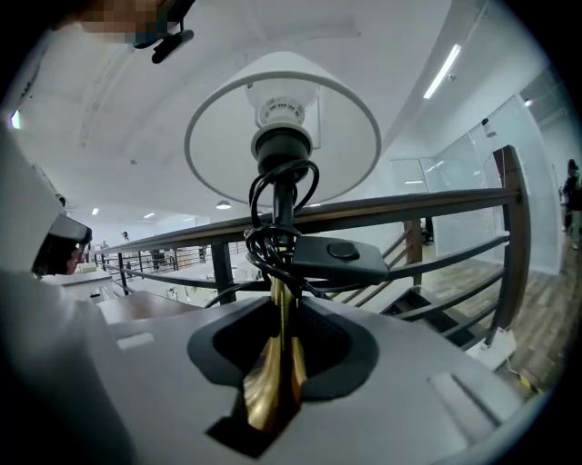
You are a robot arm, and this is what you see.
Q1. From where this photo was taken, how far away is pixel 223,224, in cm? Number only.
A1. 44.6

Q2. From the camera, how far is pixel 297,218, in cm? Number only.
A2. 37.8

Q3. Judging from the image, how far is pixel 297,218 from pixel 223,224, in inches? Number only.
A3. 10.4

